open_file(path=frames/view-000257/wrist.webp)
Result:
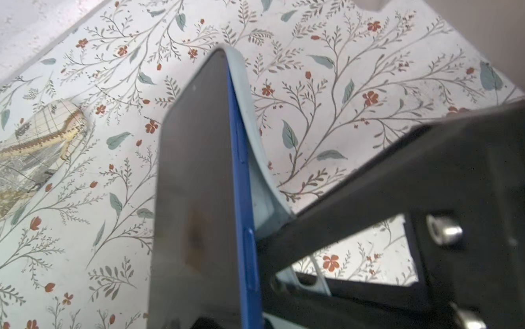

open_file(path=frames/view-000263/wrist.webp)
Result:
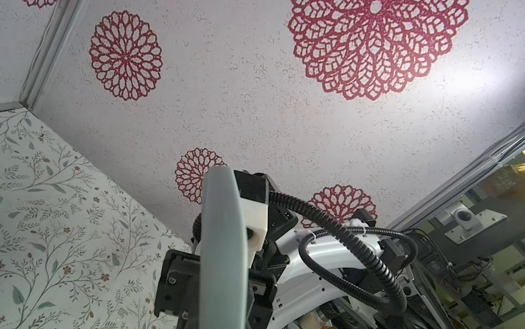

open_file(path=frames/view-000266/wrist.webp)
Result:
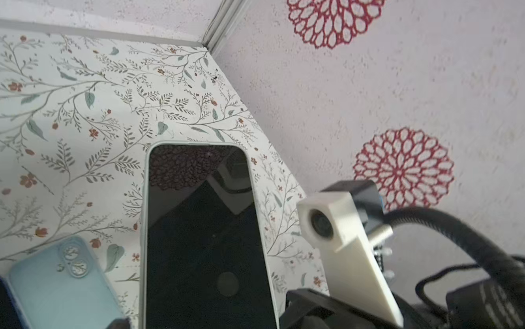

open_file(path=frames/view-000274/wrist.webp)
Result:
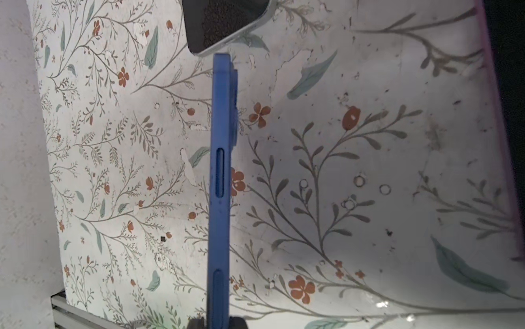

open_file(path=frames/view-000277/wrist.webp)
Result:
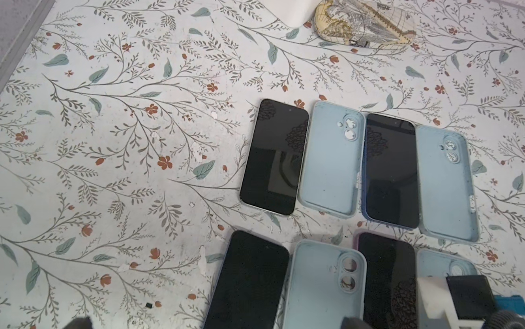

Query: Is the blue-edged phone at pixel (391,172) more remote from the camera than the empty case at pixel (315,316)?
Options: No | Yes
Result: Yes
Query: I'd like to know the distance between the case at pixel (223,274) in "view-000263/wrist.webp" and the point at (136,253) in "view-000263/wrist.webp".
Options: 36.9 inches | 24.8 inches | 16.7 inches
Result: 24.8 inches
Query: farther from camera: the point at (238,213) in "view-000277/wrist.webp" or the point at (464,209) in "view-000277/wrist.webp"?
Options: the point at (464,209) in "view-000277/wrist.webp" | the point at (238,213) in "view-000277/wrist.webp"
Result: the point at (464,209) in "view-000277/wrist.webp"
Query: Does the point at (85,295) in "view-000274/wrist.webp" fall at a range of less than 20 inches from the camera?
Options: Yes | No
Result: Yes
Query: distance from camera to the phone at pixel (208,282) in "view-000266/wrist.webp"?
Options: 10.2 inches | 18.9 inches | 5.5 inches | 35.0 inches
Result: 5.5 inches
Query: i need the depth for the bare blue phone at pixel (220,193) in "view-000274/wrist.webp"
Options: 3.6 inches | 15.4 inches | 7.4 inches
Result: 3.6 inches
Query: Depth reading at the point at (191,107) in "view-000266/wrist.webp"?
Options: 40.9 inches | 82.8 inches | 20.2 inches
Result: 20.2 inches
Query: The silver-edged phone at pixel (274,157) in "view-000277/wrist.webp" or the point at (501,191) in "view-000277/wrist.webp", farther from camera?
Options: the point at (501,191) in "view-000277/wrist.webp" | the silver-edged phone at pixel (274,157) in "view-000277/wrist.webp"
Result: the point at (501,191) in "view-000277/wrist.webp"
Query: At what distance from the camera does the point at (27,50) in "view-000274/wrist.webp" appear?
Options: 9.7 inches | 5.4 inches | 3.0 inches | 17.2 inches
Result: 17.2 inches
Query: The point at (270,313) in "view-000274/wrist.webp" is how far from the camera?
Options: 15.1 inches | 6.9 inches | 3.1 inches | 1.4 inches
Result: 6.9 inches
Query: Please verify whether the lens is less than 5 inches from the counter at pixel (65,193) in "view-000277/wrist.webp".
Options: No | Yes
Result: No
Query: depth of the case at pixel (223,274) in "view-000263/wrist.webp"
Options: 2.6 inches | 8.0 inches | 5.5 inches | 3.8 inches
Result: 2.6 inches
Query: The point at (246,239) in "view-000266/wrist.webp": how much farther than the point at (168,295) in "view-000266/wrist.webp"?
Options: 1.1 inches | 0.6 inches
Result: 1.1 inches
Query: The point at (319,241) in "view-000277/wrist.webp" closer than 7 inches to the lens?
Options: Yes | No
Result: No
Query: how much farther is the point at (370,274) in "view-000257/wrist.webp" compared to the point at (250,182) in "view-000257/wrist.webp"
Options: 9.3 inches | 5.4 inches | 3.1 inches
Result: 5.4 inches
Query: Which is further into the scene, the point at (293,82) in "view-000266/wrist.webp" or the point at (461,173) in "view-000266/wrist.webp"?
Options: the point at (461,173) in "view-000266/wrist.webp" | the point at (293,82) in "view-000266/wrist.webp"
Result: the point at (293,82) in "view-000266/wrist.webp"
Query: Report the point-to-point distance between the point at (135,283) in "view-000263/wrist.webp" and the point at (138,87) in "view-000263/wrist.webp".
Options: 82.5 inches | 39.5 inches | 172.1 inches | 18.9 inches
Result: 18.9 inches
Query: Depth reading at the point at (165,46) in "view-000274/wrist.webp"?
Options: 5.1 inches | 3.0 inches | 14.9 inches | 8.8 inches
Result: 8.8 inches
